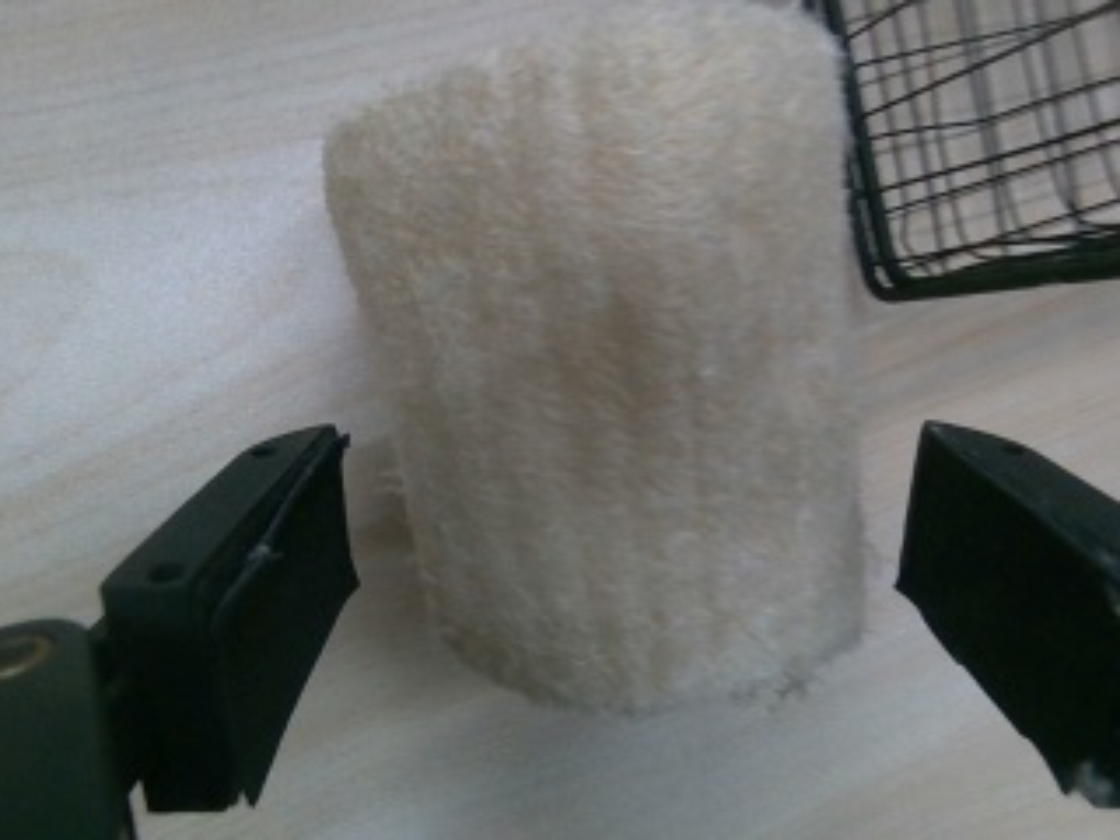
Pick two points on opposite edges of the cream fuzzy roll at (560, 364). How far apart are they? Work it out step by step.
True size ≈ 5.5 cm
Opposite edges: (385, 380), (852, 338)
Size in pixels = √((852 - 385)² + (380 - 338)²) = 469 px
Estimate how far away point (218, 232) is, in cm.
12.4
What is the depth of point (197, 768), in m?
0.067
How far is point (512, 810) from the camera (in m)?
0.143
